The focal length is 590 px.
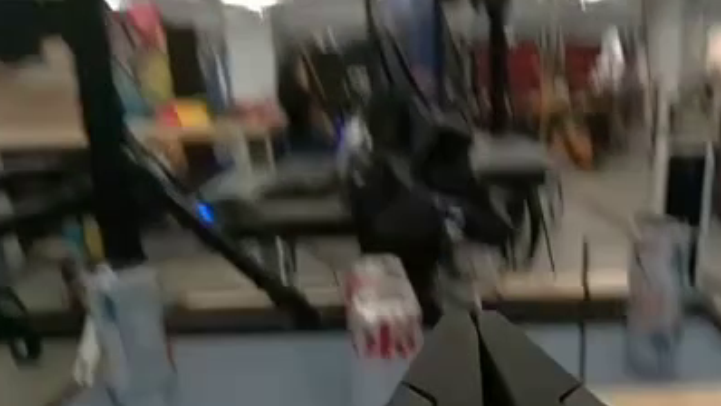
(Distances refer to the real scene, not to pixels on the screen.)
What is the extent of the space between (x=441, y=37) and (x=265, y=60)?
9.213ft

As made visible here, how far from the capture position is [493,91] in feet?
5.071

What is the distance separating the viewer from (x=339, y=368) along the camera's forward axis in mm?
648

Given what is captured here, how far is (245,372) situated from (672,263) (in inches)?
18.44

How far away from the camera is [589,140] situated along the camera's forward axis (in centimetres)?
428.1

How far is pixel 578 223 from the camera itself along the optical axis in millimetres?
3999

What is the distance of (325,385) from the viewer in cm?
61.4

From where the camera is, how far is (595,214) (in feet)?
13.602

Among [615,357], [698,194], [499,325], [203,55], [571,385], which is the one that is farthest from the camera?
[203,55]

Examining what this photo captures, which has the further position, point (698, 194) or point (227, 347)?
point (698, 194)

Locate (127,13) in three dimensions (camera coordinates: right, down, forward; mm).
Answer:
(-1248, -1019, 3366)

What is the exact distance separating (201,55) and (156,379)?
3.268 m

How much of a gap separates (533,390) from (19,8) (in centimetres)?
319.2

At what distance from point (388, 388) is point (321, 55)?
3.364 metres

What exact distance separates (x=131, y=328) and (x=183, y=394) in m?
0.132

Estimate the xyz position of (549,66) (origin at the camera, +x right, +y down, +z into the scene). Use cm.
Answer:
(138.6, -99.4, 422.7)

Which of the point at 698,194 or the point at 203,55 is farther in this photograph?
the point at 203,55

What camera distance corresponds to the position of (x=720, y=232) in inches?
153.84

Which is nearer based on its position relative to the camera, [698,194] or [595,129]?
[698,194]

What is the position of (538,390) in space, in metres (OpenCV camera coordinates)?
(0.022, 0.023, 0.070)

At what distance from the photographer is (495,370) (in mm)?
78

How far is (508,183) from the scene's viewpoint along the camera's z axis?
1133 millimetres

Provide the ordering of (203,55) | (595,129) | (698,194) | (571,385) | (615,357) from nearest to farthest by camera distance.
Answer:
1. (571,385)
2. (615,357)
3. (698,194)
4. (203,55)
5. (595,129)
